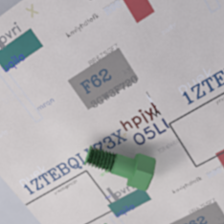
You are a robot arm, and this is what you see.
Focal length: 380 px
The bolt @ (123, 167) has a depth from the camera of 16.9 cm.
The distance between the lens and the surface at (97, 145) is 17.9 cm.
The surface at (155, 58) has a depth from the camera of 16.4 cm.
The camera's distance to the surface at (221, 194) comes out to 18.6 cm.
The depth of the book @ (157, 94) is 16.9 cm.
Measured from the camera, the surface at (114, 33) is 16.1 cm away.
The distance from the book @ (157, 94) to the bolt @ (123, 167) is 3.6 cm.
